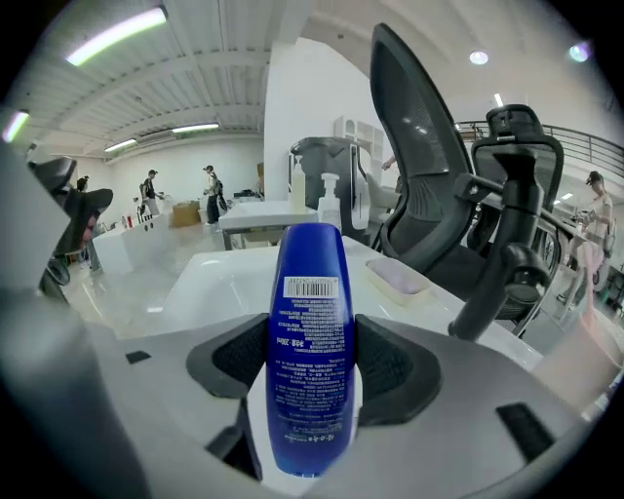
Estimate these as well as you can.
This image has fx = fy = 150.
For my depth test, please say which of pixel (380, 155) and pixel (393, 133) is the farther object.
pixel (380, 155)

Does pixel (350, 155) lie beyond 0.6 m of the camera?
yes

depth from camera for pixel (371, 114)
Measure in m. Just the number.
2.14

distance pixel (380, 155) and pixel (371, 114)
Measure in m. Just the number.
0.83

i need the depth for pixel (308, 190)
Measure in m. Just the number.
1.23

Okay, pixel (178, 239) versus pixel (176, 269): which one's closer to the camera?
pixel (176, 269)

Work out how far pixel (178, 239) is from pixel (350, 155). Measure in m. Just the number.
3.62

